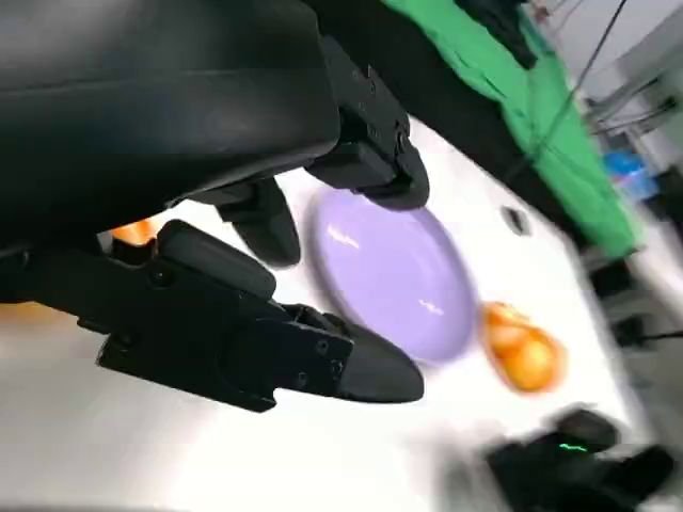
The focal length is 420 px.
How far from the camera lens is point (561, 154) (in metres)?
0.725

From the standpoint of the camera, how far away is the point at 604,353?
65.2cm

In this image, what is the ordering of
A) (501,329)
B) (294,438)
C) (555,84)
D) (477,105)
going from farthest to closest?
(555,84) → (477,105) → (501,329) → (294,438)

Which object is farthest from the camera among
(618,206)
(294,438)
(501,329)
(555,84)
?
(555,84)

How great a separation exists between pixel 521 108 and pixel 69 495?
73.0 cm

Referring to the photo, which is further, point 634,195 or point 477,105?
point 634,195

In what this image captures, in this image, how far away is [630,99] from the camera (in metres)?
1.115

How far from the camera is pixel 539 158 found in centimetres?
68.5

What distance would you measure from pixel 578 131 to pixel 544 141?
0.326m

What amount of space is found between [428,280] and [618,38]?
167.8cm

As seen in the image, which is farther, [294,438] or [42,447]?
[294,438]

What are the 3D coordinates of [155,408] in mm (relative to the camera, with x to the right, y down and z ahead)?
(-100, 79, 218)

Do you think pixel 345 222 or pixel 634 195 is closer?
pixel 345 222

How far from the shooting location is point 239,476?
22.7 cm

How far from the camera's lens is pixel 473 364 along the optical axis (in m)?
0.415

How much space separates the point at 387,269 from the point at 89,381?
10.20 inches

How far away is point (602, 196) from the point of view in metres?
0.759

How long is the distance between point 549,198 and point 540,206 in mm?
20

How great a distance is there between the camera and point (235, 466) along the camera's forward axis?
0.748 ft

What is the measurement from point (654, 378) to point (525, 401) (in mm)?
1250

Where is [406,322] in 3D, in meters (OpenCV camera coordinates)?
(0.053, 0.058, 0.376)

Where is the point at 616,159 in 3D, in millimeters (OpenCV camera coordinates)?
(681, -250, 1052)

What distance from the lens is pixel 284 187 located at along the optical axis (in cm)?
36.5
